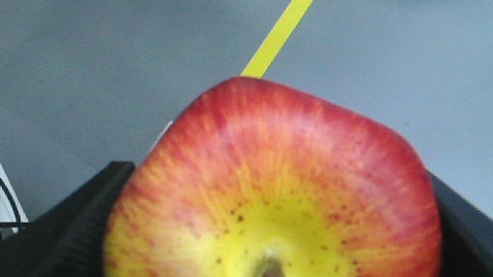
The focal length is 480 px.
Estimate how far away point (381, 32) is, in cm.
121.5
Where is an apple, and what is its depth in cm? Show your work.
Position in the image: (271, 191)
Edge pixels: (116, 201), (435, 201)
Span in the image = 435 − 116 = 319 px
True span ≈ 6.3 cm
Distance = focal length × true span ÷ span in the image = 480 × 6.3 ÷ 319 = 9.5 cm
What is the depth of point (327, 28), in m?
1.257
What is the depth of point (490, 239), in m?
0.088
